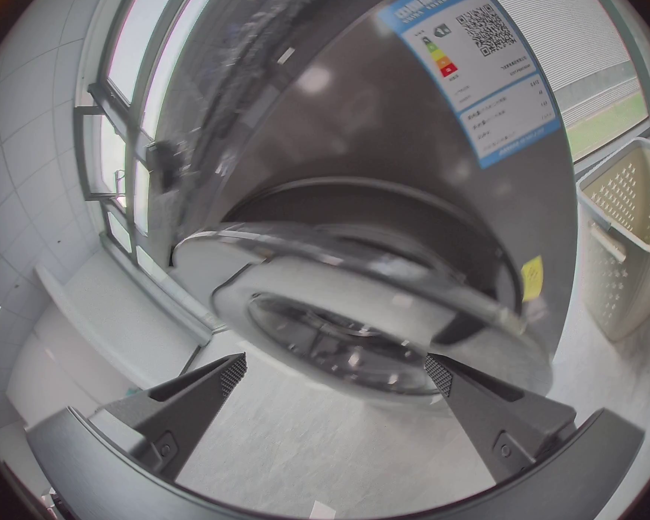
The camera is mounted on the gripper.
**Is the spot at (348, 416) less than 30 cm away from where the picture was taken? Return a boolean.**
False

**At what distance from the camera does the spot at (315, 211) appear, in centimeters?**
Its depth is about 16.2 cm.

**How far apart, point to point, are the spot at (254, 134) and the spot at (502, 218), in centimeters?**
That's roughly 19.3 cm.

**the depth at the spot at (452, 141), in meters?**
Its depth is about 0.090 m.

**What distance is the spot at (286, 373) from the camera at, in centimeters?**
104.6 cm.

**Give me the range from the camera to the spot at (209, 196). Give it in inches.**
Estimated at 7.0 in.

